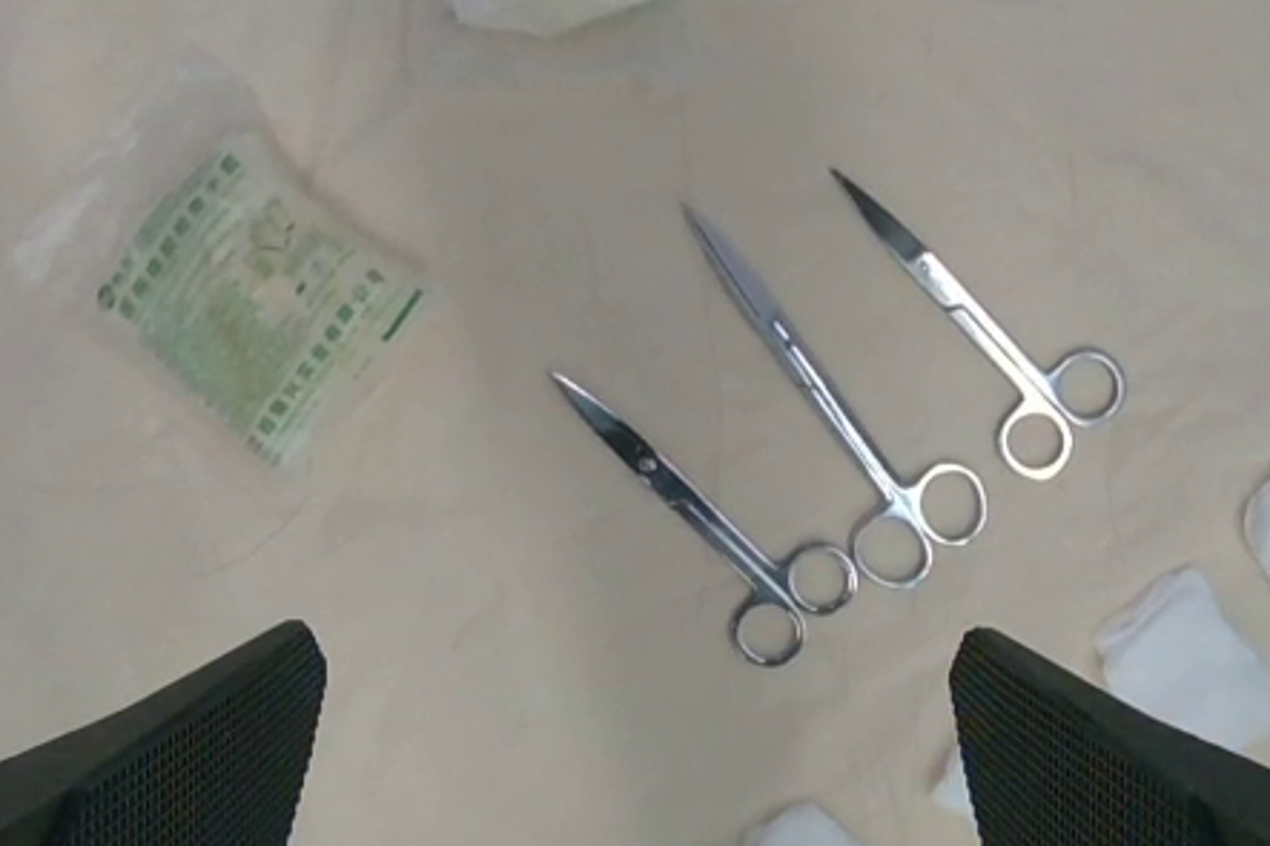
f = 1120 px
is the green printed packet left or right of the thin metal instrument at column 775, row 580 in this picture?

left

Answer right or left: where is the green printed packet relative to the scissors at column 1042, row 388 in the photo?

left

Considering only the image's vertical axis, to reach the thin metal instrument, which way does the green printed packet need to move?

down

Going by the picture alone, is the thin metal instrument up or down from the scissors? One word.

down

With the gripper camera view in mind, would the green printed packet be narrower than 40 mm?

No

